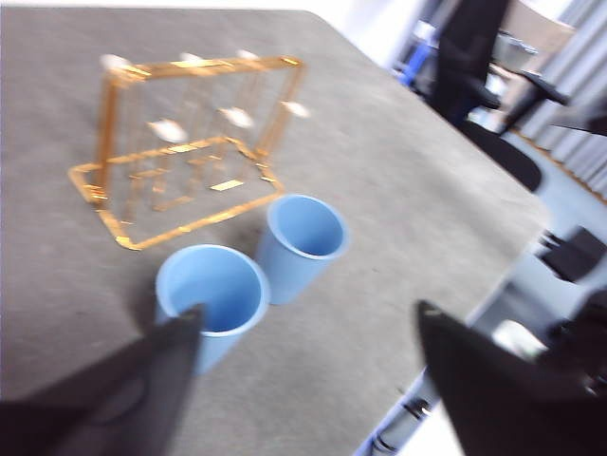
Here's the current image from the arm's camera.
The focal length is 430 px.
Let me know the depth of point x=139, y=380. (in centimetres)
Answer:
Depth: 9.2 centimetres.
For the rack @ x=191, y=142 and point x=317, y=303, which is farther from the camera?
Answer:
That's the rack @ x=191, y=142.
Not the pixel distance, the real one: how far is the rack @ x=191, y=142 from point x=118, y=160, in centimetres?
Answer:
Somewhere around 10.8 centimetres.
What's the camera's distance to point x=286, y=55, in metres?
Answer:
That's 0.902 metres.
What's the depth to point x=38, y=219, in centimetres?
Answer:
Its depth is about 43.9 centimetres.
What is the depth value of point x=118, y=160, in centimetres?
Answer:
Roughly 52.8 centimetres.
